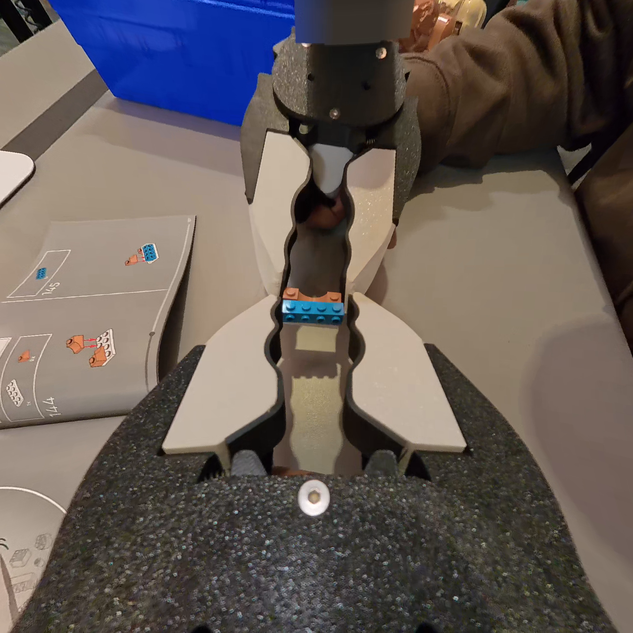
**Question:** depth check: the blue studded plate located at [312, 313] vs the grey table located at [497, 308], which is farther
**Answer:** The grey table is the farther one.

**Question:** depth check: the open instruction booklet located at [92, 318] vs the surface at [534, 134], which is farther
**Answer:** The surface at [534, 134] is the farther one.

**Question:** depth check: the surface at [440, 127] vs the surface at [126, 78], which is farther
**Answer:** The surface at [126, 78] is the farther one.

**Question:** depth check: the surface at [52, 437] vs the blue bin located at [178, 51], which is farther
**Answer:** The blue bin located at [178, 51] is the farther one.

**Question:** Measure the straight-line distance from the open instruction booklet located at [92, 318] to the blue studded plate located at [312, 313]. In cm, please.
**Answer:** Around 15.4 cm.

**Question:** Is distance camera to the surface at [83, 207] smaller than 40 cm?
**Answer:** yep

